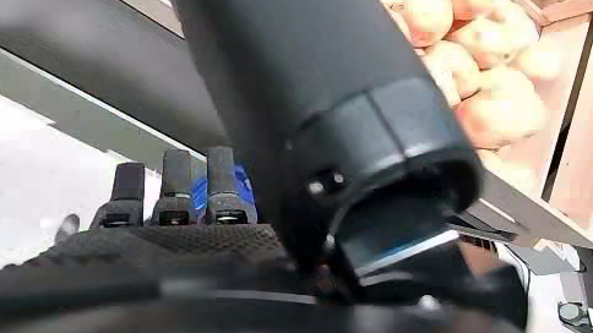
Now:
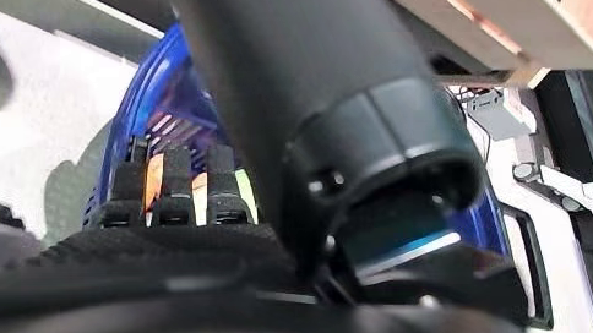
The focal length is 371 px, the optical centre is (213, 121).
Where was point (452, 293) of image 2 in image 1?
on the gripper
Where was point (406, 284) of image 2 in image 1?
on the gripper
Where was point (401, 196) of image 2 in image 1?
on the gripper
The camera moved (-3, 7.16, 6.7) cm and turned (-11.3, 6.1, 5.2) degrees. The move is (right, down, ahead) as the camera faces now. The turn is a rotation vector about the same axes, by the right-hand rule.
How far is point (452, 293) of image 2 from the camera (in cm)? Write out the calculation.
Match in image 1: it moves with the camera, so can't triangulate
Depth ≈ 5.2 cm
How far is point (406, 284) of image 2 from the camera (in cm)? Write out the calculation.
Match in image 1: it moves with the camera, so can't triangulate
Depth ≈ 5.3 cm
